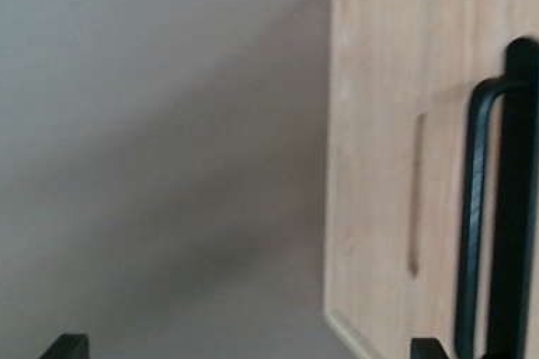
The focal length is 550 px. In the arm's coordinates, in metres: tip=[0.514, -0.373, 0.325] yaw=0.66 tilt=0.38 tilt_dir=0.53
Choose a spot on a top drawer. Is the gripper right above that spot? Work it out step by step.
Top drawer: at (507, 180)
Spot straight below the gripper: (128, 131)
Error right in the picture ≈ 0.163 m
Error up in the picture ≈ 0.006 m (measured in the arm's xy plane; from this camera angle, the point appears below the landing spot)
Picture right, in the arm's axes = (cos(yaw), sin(yaw)) = (cos(0.66), sin(0.66)) = (0.790, 0.613)
Picture up, in the arm's axes = (-sin(yaw), cos(yaw)) = (-0.613, 0.790)
Move = error right * picture right + error up * picture up = 0.163 * (0.790, 0.613) + 0.006 * (-0.613, 0.790) = (0.125, 0.105) m
Goal = tip + move = (0.514, -0.373) + (0.125, 0.105) = (0.639, -0.268) m
Length of the move = sqrt(0.125^2 + 0.105^2) = 0.163 m
Lined up (within 0.02 m)? 0.163 >= 0.02, so no
